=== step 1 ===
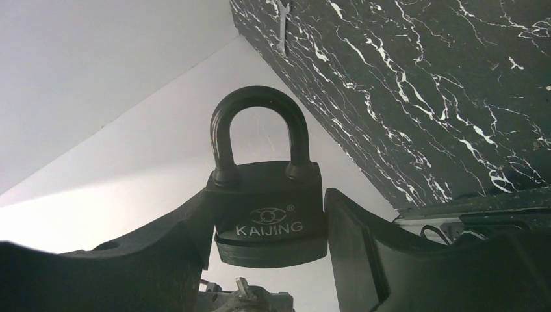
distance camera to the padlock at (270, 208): 13.3 centimetres.
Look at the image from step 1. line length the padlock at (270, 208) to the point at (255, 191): 1.0 centimetres.
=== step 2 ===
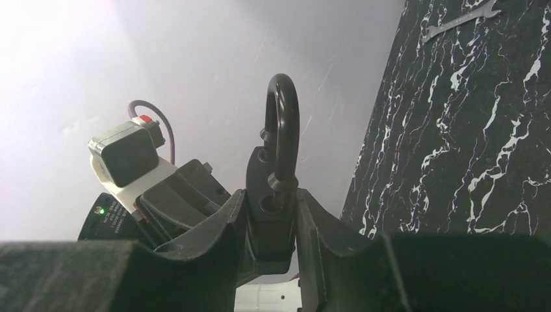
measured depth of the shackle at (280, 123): 10.6 centimetres.
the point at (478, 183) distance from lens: 38.6 centimetres.
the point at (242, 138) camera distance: 74.5 centimetres.
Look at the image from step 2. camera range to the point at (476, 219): 37.5 centimetres.
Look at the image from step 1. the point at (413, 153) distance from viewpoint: 48.9 centimetres.
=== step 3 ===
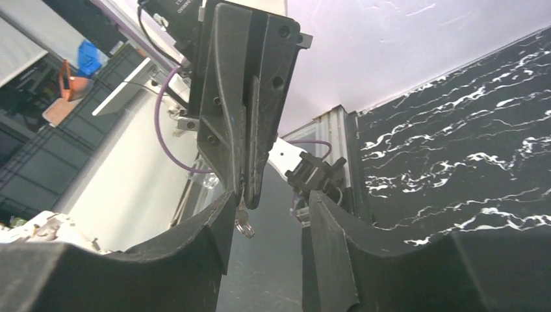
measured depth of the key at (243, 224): 17.4 centimetres.
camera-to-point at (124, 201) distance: 218.7 centimetres.
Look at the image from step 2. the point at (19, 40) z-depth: 63.0 centimetres.
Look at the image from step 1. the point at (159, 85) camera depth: 86.7 centimetres.
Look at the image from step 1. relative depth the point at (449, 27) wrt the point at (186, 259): 18.9 centimetres.
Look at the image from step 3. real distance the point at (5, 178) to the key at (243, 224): 223.8 centimetres.
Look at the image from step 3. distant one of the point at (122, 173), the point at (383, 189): The point at (122, 173).
